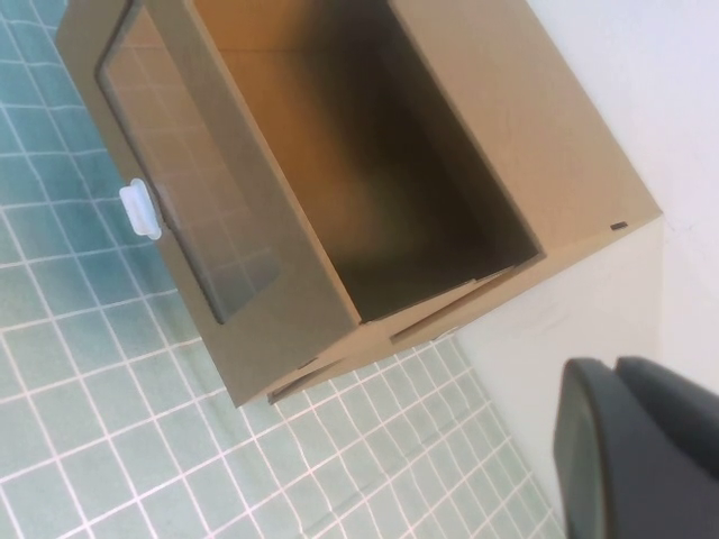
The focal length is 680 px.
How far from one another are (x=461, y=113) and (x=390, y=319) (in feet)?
0.579

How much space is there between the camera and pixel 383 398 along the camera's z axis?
0.710 m

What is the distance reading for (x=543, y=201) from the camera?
18.46 inches

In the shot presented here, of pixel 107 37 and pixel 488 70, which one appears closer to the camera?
pixel 107 37

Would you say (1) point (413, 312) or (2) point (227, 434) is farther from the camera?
(2) point (227, 434)

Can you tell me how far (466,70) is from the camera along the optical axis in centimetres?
49.6

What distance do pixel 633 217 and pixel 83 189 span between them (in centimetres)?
47.3

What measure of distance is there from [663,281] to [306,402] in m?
0.386

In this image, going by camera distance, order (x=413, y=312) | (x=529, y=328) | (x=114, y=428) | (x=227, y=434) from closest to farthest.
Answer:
(x=413, y=312) → (x=114, y=428) → (x=227, y=434) → (x=529, y=328)

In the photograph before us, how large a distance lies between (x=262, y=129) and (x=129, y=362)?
20.7cm

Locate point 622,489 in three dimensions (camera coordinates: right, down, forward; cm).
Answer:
(2.8, 2.2, 7.0)

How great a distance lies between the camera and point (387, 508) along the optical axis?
634mm

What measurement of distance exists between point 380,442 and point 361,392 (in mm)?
54

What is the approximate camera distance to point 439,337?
83.1 centimetres

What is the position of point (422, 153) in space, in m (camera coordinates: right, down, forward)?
(0.068, -0.117, 0.638)

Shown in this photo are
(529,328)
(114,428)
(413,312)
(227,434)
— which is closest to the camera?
(413,312)

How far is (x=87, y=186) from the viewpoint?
1.893 ft

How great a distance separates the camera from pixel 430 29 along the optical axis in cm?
48.8

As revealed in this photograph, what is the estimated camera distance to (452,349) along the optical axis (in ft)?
2.781

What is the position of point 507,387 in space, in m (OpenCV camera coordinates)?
(0.193, 0.137, 0.840)

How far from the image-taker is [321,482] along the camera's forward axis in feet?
1.953

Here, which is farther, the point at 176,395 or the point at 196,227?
the point at 176,395

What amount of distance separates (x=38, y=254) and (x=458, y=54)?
1.138 ft
